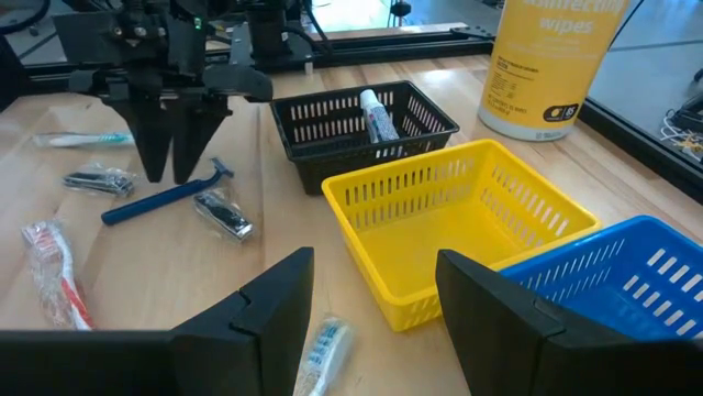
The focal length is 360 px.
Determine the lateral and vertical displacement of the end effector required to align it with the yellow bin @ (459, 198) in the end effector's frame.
87 mm to the right / 53 mm down
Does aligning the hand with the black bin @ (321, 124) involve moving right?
no
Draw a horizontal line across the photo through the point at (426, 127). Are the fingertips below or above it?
below
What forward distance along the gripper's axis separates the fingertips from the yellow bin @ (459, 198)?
approx. 201 mm
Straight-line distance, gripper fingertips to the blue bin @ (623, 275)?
approx. 223 mm
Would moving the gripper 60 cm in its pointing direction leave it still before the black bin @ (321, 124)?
no
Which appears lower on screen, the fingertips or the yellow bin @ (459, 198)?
the fingertips
